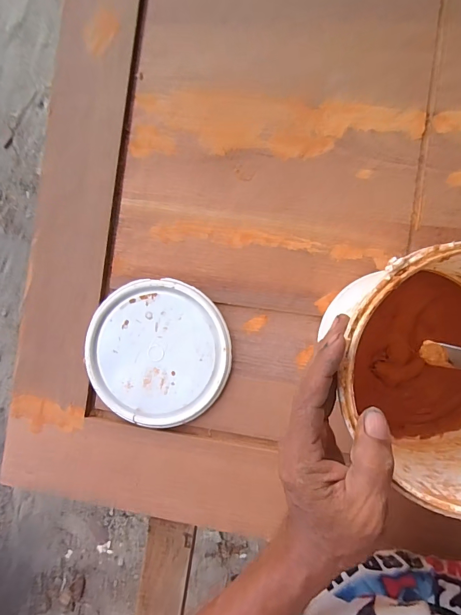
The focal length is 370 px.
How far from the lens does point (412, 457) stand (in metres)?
0.324

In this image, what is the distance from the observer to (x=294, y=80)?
1.447ft

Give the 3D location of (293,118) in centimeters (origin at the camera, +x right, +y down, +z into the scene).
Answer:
(7.6, -22.7, 44.2)

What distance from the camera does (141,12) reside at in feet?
1.504

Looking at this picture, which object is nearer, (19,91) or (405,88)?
(405,88)

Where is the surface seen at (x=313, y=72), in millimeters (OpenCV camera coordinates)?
(99, -280, 438)

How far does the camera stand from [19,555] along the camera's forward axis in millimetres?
1435

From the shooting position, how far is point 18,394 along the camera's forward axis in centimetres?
47.6

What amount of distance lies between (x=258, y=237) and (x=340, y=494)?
298mm

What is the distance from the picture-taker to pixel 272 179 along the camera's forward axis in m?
0.446

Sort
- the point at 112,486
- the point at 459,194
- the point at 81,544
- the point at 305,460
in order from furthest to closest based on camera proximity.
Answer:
the point at 81,544 → the point at 112,486 → the point at 459,194 → the point at 305,460

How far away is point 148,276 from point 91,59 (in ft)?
0.924

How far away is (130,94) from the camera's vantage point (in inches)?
18.40

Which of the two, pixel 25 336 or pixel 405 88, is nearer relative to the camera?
pixel 405 88

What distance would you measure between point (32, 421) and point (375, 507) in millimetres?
426

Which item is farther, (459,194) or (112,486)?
(112,486)

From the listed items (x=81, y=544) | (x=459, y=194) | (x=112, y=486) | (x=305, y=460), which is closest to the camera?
(x=305, y=460)

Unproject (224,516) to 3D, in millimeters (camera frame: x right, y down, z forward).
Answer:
(-7, 245, 433)

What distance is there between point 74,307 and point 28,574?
1.538 m

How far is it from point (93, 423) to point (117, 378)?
0.229 feet

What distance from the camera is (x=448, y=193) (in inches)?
16.47

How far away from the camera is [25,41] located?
1.406m

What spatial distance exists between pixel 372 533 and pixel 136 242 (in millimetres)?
385
